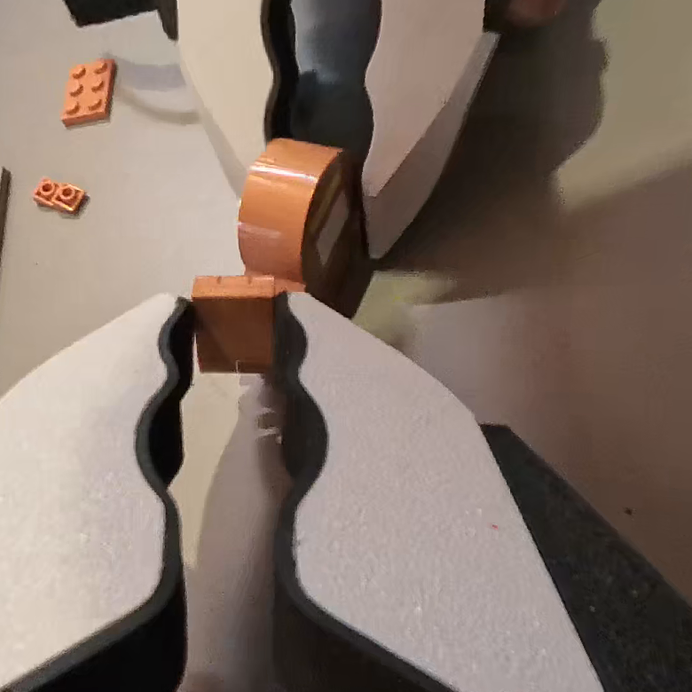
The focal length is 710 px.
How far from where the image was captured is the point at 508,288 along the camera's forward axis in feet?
0.58

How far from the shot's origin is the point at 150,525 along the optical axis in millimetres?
76

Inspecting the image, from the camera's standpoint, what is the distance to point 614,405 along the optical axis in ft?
0.53

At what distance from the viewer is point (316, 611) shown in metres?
0.07

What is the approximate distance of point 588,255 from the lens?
0.18 m

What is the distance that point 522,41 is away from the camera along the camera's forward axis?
8.37 inches

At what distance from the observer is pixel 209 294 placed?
0.14m

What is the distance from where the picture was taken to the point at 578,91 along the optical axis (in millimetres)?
201

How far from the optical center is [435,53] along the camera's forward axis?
156mm
